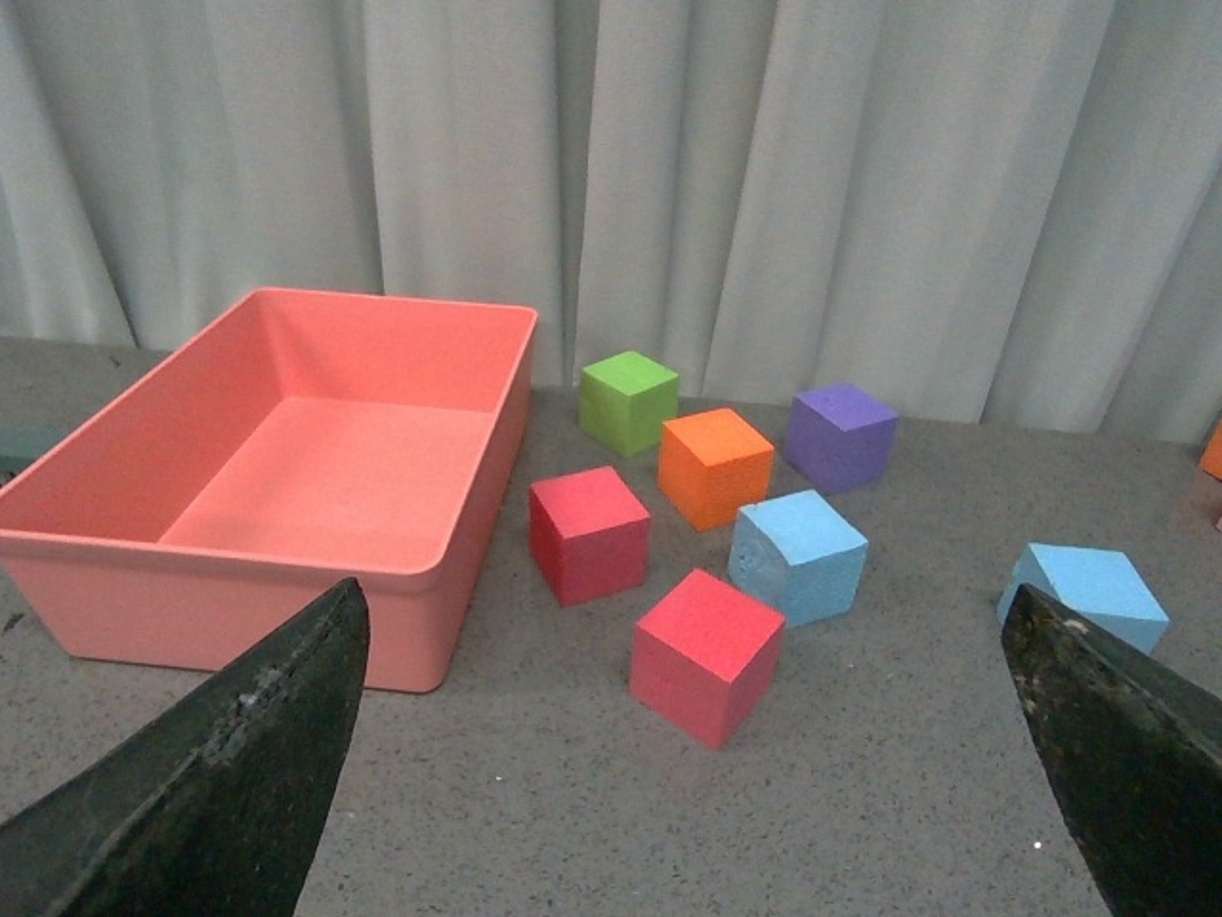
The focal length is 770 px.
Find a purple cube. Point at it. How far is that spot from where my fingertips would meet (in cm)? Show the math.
Where the fingertips would meet: pixel (687, 608), depth ≈ 10.2 cm
Purple cube: pixel (842, 430), depth ≈ 57.7 cm
Ahead = object depth - fingertip depth = 57.7 - 10.2 = 47.5 cm
Right of the fingertips ≈ 16.6 cm
Down from the fingertips ≈ -4.8 cm
Total distance = √(ahead² + right² + down²) = √(47.5² + 16.6² + (-4.8)²) = 50.5 cm
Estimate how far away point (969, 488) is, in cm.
63.3
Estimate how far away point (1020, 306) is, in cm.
67.7
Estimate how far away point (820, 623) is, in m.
0.489
